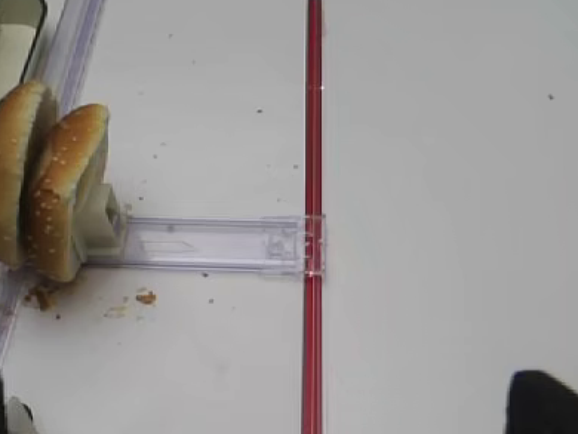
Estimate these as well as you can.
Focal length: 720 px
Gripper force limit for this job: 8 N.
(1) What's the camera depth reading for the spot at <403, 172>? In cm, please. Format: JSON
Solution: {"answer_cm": 42}
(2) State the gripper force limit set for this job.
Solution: 8 N
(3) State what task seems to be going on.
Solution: It looks like a food-handling task involving a bun, though the exact step isn't clear.
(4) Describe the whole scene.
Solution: A sesame-topped bun, seen as two pieces standing on edge, is at the left of a pale surface scattered with crumbs. A clear plastic strip runs from near the bun to a long red strip that crosses the view from top to bottom. Dark objects are partly visible at the edges of the photo.
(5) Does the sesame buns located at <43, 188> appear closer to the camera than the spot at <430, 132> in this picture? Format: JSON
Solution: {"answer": true}
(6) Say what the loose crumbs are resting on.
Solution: The crumbs are on the pale, whitish surface.
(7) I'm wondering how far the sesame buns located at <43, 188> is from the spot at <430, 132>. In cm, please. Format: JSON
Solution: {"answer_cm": 23}
